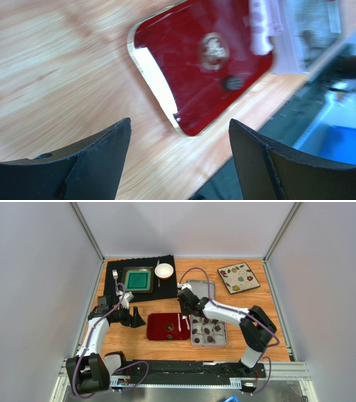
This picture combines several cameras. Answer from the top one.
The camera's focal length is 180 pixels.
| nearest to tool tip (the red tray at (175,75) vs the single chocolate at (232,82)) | red tray |
